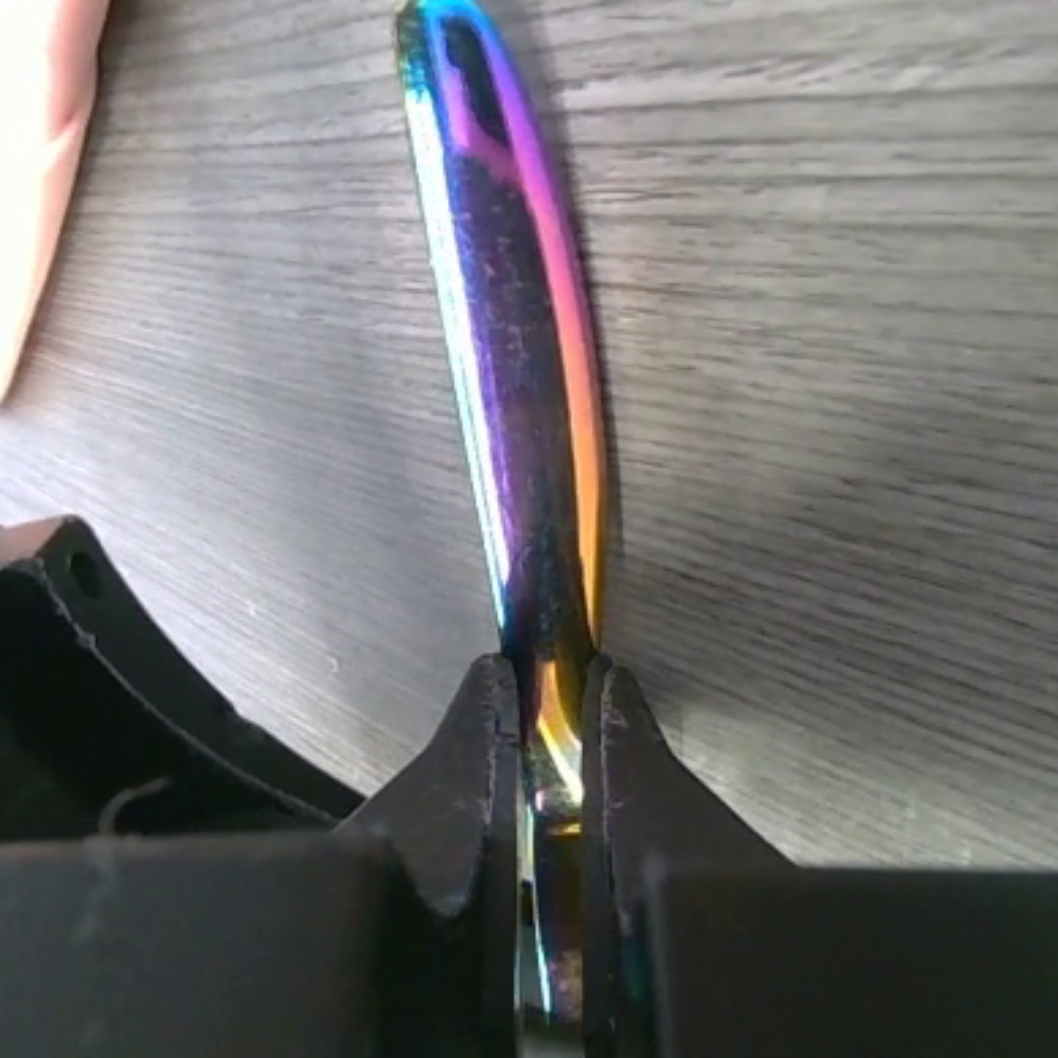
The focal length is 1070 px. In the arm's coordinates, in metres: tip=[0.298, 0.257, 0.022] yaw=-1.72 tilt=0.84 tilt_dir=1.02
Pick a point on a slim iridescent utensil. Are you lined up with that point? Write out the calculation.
Slim iridescent utensil: at (504, 248)
Where the gripper would land if it went straight down: (563, 687)
Offset right in the image ≈ -0.007 m
Offset up in the image ≈ 0.061 m
Image right, in the arm's axes = (cos(yaw), sin(yaw)) = (cos(-1.72), sin(-1.72)) = (-0.149, -0.989)
Image up, in the arm's axes = (-sin(yaw), cos(yaw)) = (0.989, -0.149)
Move = offset right × image right + offset up × image up = -0.007 × (-0.149, -0.989) + 0.061 × (0.989, -0.149) = (0.061, -0.002) m
Goal = tip + move = (0.298, 0.257) + (0.061, -0.002) = (0.359, 0.255) m
Distance to move = √(0.061² + (-0.002)²) = 0.061 m
Lined up (within 0.02 m)? 0.061 ≥ 0.02, so no
